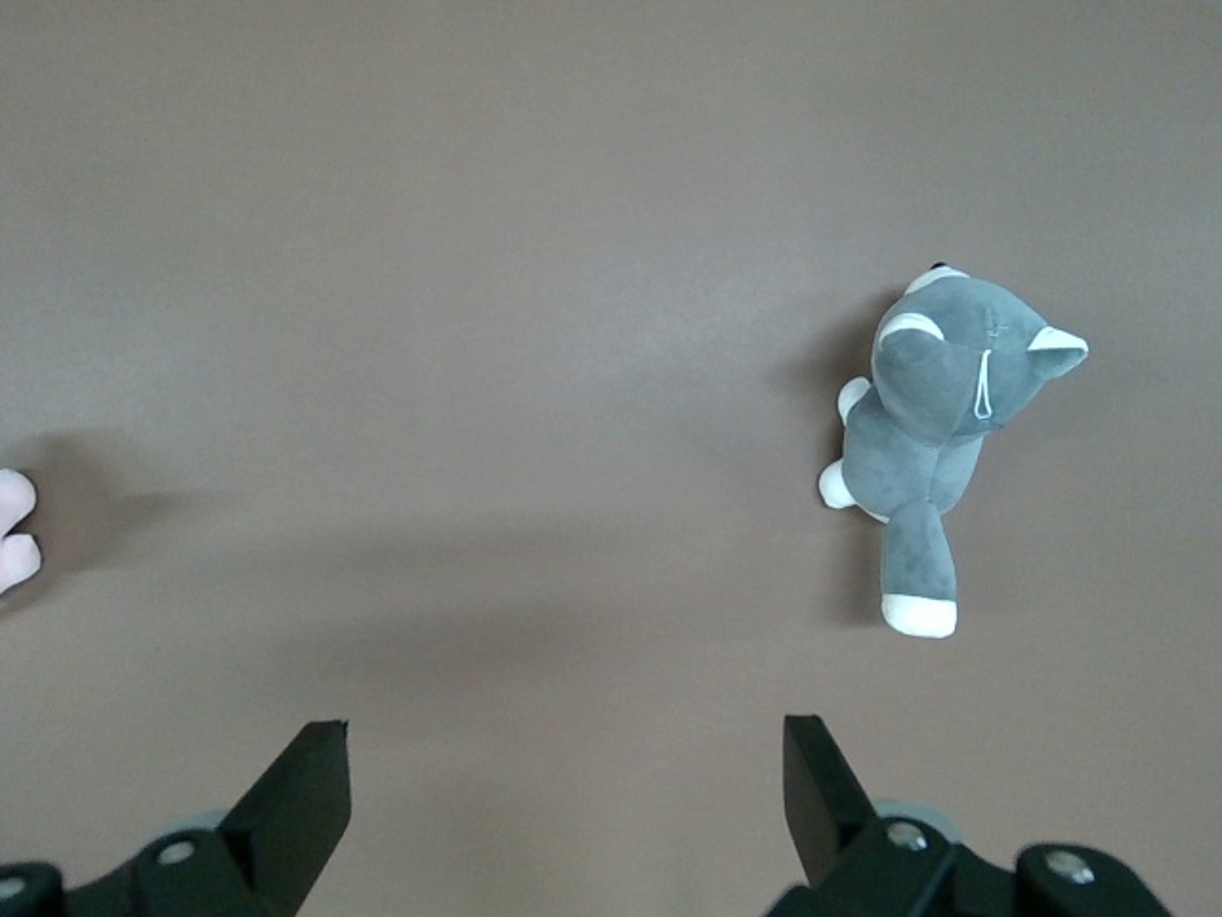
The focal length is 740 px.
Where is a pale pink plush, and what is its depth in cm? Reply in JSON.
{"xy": [12, 545], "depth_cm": 60.4}
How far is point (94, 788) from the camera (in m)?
0.646
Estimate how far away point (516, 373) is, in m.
0.627
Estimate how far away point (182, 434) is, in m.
0.625
